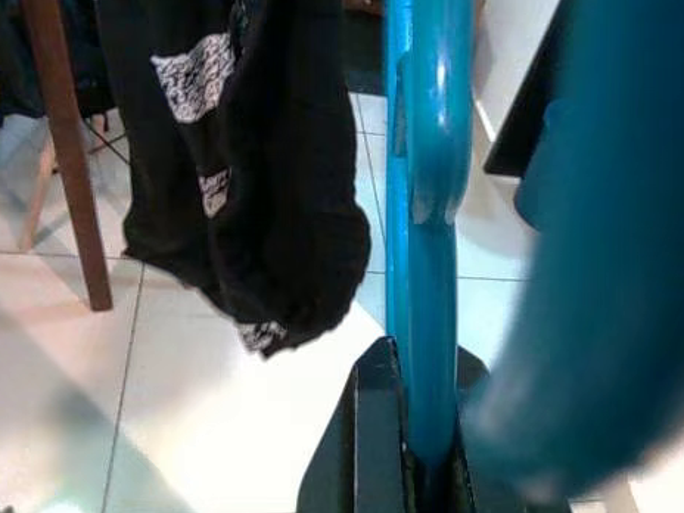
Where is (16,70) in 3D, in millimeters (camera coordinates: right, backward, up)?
(-407, -794, 235)

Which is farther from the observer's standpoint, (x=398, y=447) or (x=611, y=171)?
(x=398, y=447)

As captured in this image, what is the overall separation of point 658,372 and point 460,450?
26mm

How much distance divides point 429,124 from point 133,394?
48.84 inches

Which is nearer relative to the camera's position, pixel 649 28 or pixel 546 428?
pixel 649 28

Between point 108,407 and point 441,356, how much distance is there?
47.76 inches

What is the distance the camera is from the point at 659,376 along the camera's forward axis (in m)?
0.059

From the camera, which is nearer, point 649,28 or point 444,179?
point 649,28

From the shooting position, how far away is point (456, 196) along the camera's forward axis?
0.067 metres

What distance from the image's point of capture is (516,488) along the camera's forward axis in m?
0.070

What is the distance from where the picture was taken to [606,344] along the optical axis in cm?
5.9

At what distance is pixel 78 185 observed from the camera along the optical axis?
0.961 meters

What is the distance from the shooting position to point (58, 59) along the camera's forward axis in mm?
822

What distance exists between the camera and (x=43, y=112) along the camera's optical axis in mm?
855

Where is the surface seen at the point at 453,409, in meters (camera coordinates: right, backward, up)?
(0.014, -0.074, -0.019)

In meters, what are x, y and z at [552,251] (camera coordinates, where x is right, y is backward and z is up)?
(0.022, -0.061, 0.001)

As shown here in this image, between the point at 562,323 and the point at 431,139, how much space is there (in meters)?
0.023

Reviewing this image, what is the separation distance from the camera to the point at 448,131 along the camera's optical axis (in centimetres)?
6.2

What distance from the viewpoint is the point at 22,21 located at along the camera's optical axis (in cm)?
77.6
